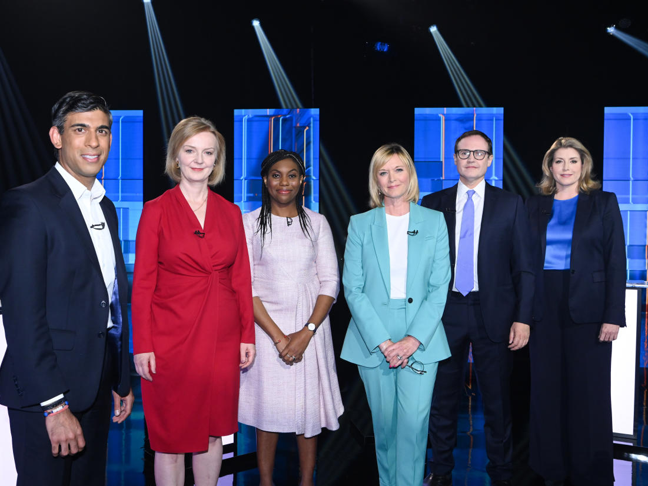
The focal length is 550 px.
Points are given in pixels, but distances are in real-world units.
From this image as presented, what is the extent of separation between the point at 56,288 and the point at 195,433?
0.98 metres

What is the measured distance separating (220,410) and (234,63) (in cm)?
461

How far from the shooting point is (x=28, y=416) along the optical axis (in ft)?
5.14

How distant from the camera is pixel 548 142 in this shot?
6.00m

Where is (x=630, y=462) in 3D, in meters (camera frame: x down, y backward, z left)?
(1.34, -3.43, -1.87)

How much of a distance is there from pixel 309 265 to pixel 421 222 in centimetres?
59

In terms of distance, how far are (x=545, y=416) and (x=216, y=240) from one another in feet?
6.68

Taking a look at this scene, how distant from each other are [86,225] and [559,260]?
238 cm

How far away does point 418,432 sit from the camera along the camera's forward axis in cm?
251

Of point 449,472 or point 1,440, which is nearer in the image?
point 1,440

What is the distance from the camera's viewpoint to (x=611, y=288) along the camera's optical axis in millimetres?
2945

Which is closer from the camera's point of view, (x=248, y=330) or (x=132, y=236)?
(x=248, y=330)

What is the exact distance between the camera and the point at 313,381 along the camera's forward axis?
271 cm

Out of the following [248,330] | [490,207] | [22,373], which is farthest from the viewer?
[490,207]

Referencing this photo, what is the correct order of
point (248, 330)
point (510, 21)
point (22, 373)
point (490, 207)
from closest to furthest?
1. point (22, 373)
2. point (248, 330)
3. point (490, 207)
4. point (510, 21)

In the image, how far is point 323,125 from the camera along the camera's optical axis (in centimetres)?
617

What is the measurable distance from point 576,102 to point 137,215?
501cm

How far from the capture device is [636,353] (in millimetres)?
3555

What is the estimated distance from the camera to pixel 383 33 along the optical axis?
6.06 m

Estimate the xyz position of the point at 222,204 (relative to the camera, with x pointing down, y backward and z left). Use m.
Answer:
(-0.17, -2.45, 0.45)

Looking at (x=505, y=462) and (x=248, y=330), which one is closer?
(x=248, y=330)

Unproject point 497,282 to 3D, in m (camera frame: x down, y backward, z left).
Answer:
(0.20, -2.83, -0.88)

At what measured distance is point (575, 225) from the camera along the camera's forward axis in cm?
298
